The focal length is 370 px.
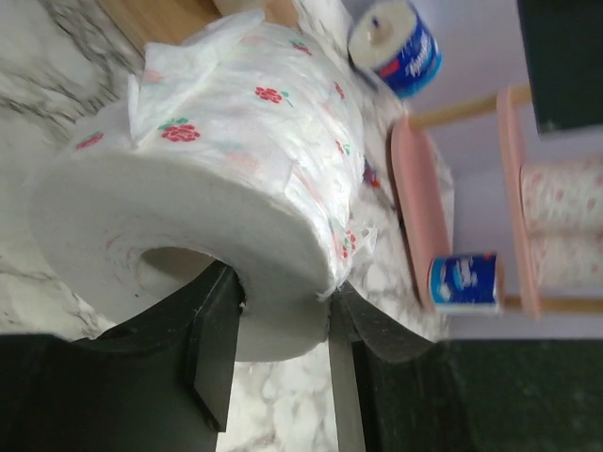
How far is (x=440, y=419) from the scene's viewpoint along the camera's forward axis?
0.030m

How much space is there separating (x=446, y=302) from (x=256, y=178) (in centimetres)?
63.3

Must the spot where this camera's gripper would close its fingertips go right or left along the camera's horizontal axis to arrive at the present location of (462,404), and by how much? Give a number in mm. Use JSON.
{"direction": "right", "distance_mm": 20}

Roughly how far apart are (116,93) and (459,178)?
2.973 ft

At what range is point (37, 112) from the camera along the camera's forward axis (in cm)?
23.0

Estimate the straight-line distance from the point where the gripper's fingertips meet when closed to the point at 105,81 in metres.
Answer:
0.222

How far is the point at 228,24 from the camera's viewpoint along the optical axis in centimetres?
15.6

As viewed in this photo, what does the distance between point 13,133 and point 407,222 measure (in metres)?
0.563

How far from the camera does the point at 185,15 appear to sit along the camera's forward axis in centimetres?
31.1

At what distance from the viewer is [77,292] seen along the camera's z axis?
142mm

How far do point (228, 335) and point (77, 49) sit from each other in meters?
0.268

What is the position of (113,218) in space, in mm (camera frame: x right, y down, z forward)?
(-61, -4, 118)

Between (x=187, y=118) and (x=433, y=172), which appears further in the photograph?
(x=433, y=172)

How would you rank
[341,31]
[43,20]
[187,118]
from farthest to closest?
1. [341,31]
2. [43,20]
3. [187,118]

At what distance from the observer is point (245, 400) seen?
57 mm

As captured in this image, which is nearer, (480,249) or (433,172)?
(433,172)

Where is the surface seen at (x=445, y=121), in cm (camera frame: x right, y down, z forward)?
(24.2, -18.6, 63.0)

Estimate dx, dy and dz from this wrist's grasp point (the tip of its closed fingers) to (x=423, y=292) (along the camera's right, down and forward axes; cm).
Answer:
(22.8, 9.6, 53.4)

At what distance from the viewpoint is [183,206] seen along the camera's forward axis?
0.366 ft

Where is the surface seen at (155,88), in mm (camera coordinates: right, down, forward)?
(-49, -47, 122)

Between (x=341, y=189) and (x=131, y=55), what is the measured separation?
243 millimetres

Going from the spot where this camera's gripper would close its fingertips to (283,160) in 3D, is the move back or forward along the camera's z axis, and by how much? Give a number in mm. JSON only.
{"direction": "back", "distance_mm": 32}

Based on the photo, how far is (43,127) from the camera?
23.3 cm

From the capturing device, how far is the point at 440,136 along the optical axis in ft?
2.779

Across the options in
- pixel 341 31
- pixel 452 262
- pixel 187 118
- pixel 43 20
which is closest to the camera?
pixel 187 118

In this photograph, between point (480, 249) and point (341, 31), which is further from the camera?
point (480, 249)

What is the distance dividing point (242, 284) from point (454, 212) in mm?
939
